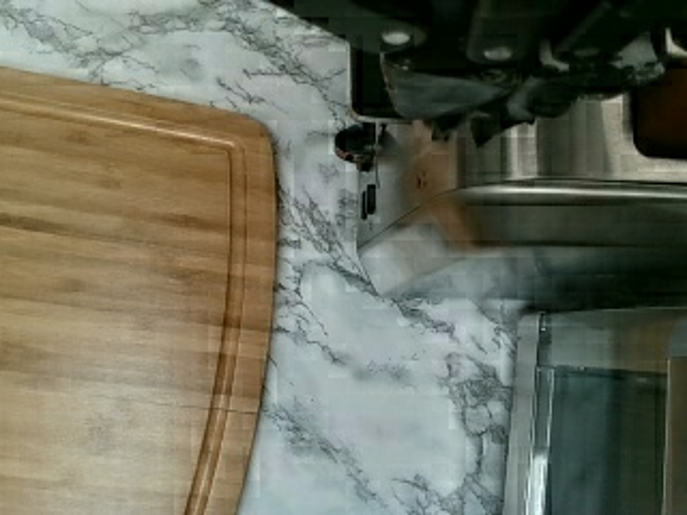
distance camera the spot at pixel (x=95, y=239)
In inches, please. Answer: 14.1 in
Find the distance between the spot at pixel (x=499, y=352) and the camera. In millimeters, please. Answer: 408 mm
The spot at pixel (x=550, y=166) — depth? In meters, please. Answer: 0.231 m
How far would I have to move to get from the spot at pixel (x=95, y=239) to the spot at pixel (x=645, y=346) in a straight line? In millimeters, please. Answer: 276 mm
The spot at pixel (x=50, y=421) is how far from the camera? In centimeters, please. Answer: 34.3 cm
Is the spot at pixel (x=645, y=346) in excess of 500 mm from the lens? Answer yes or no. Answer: no
